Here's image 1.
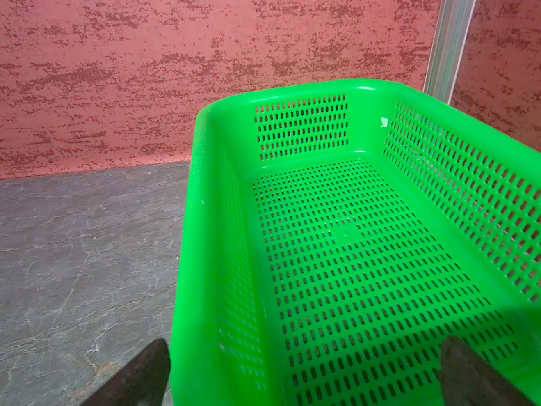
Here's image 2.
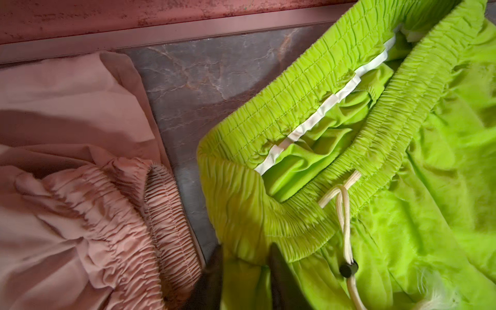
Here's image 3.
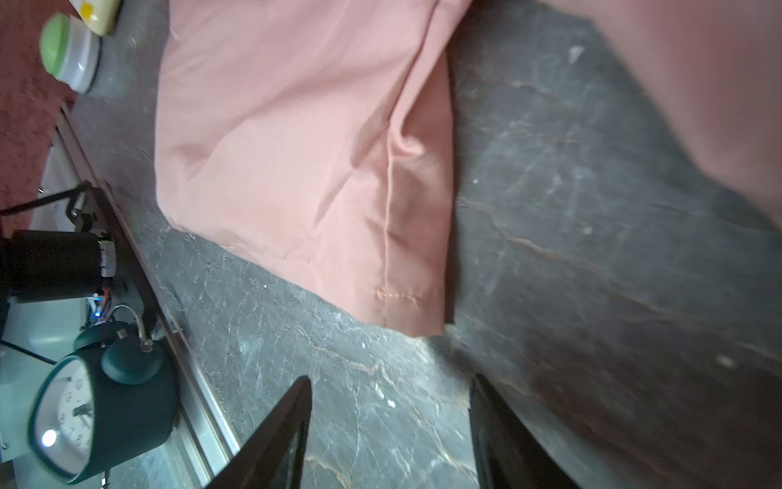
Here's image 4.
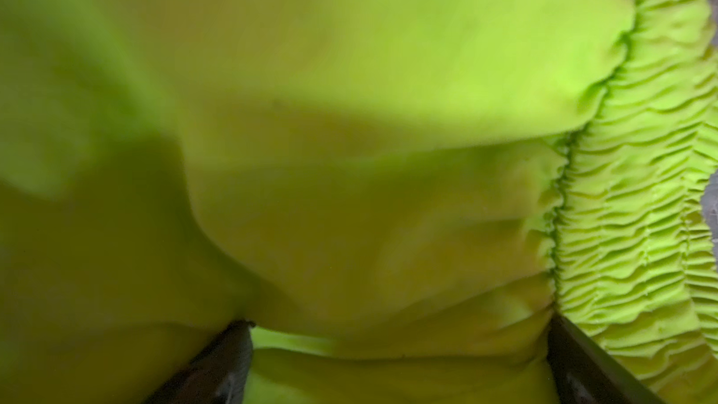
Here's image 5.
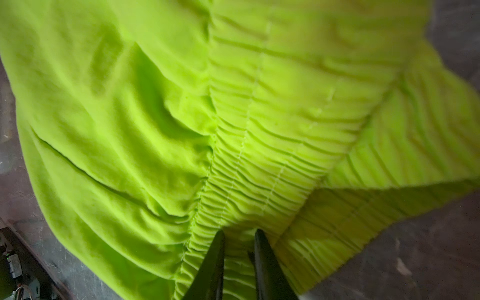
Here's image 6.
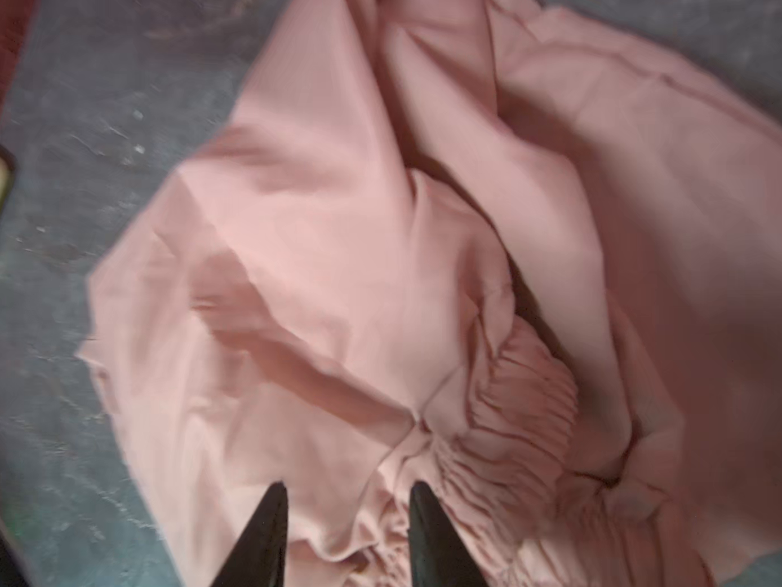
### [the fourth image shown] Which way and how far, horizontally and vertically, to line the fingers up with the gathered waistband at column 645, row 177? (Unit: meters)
right by 0.069 metres, up by 0.048 metres

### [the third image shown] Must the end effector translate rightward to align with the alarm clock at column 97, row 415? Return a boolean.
false

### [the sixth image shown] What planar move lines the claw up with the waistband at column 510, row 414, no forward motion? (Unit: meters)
right by 0.054 metres, up by 0.002 metres

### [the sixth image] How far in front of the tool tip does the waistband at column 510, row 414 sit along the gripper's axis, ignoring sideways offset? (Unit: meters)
0.028 metres

